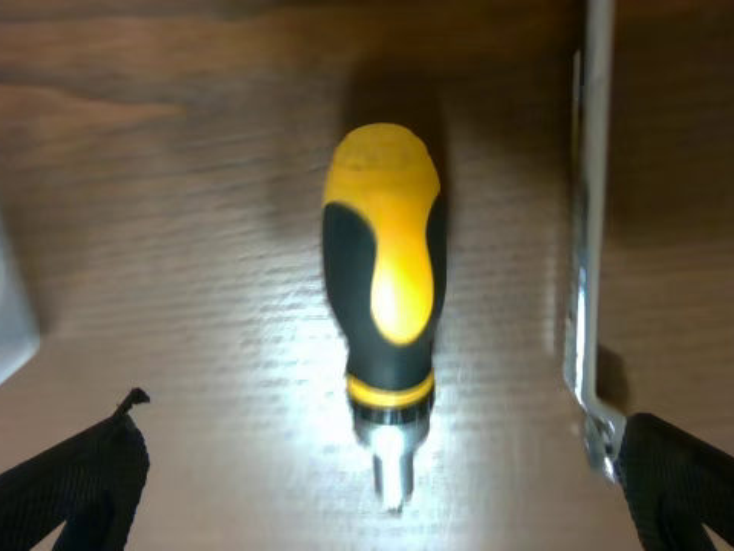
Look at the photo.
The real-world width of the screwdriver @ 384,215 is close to 23 millimeters.
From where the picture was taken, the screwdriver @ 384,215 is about 103 millimeters away.
